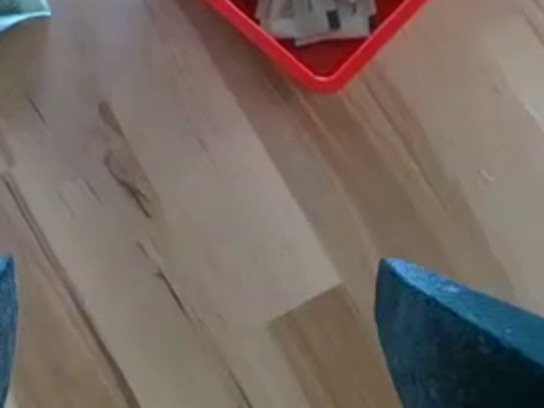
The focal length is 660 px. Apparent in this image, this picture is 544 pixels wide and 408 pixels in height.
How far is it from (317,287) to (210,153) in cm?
6.4

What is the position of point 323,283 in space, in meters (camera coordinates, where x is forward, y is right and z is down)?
(0.253, 0.018, 0.029)

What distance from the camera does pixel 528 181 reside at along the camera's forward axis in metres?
0.257

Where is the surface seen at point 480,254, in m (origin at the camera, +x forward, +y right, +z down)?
(0.254, 0.072, 0.018)

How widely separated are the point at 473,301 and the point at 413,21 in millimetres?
188

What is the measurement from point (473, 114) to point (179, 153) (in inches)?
4.31

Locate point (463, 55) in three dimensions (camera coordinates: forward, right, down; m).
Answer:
(0.261, 0.070, -0.056)

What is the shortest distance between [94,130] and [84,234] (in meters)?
0.042

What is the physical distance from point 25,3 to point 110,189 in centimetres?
8.7

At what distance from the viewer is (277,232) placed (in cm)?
25.5

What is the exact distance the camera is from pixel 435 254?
25.4 cm

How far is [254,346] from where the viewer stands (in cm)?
25.1

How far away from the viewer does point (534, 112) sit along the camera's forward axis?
0.850ft

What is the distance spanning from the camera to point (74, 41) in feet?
0.859

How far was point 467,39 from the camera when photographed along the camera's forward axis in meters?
0.262

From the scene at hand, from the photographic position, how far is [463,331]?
0.089m

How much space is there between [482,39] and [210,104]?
104 mm

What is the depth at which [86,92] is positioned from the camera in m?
0.260
